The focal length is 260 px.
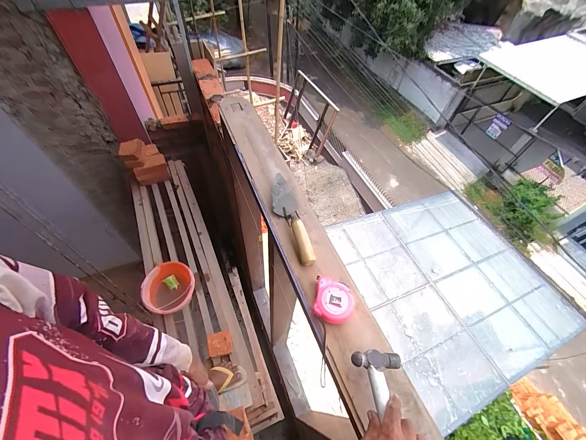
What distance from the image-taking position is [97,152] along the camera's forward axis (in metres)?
2.029

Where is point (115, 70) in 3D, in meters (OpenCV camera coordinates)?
(-1.115, -0.932, 1.633)

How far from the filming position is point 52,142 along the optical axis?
6.027ft

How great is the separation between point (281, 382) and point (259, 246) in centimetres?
136.2

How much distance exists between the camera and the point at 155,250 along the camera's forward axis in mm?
1809

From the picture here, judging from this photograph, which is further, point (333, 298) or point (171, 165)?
point (171, 165)

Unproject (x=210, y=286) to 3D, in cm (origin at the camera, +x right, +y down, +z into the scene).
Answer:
(-48.2, 38.7, 151.3)

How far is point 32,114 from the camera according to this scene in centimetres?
165.6

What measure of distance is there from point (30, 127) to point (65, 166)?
0.389 meters

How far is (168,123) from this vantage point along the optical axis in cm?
214.2

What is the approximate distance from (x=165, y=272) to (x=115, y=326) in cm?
103.1

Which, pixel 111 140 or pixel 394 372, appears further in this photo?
pixel 111 140

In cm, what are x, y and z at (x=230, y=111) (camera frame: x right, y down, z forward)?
(-24.3, -42.1, 101.7)

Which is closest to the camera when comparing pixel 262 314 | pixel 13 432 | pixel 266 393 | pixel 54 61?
pixel 13 432

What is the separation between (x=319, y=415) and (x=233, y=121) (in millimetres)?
2414

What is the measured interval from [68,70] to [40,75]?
0.507 ft

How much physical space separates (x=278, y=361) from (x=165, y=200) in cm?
172.2

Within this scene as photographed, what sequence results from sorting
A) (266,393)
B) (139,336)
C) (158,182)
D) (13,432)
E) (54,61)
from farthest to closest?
(158,182) > (54,61) > (266,393) > (139,336) > (13,432)

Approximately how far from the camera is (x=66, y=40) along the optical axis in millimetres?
1410

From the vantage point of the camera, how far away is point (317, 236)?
67.7cm

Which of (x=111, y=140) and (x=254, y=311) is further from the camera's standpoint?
(x=254, y=311)

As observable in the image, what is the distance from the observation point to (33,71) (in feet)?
4.874

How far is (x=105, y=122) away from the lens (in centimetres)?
186.3
